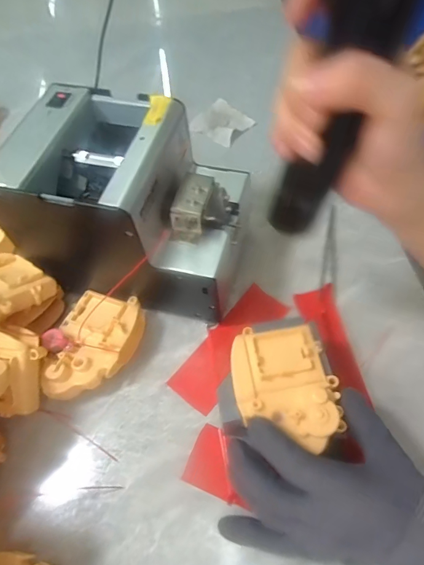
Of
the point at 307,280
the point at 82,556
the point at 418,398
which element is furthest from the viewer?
the point at 307,280

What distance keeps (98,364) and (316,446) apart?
0.624 ft

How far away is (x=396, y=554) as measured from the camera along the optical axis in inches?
8.78

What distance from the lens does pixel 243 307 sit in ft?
1.239

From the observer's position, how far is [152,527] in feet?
0.940

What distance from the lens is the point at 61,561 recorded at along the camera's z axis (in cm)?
28.1

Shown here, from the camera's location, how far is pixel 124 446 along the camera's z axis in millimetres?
320

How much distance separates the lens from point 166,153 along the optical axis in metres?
0.332

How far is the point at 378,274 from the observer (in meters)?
0.390

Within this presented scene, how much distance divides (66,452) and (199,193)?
0.797 feet

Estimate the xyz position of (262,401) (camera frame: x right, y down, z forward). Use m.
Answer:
(0.037, 0.086, 0.274)

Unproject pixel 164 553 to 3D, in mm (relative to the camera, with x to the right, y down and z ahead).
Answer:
(-34, 197, 275)

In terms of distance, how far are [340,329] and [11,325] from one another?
292 mm

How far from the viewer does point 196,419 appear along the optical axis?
32.7 cm

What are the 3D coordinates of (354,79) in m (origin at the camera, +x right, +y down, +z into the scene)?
(0.062, -0.087, 0.168)

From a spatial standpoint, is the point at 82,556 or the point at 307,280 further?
the point at 307,280

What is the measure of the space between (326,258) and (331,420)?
0.197 m

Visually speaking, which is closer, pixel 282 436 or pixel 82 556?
pixel 282 436

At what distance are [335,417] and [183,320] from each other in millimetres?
172

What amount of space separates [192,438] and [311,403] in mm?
112

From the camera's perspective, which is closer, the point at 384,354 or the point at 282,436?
the point at 282,436

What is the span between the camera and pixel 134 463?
0.312 m

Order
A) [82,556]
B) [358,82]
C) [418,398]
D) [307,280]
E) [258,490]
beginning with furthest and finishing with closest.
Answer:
1. [307,280]
2. [418,398]
3. [82,556]
4. [258,490]
5. [358,82]
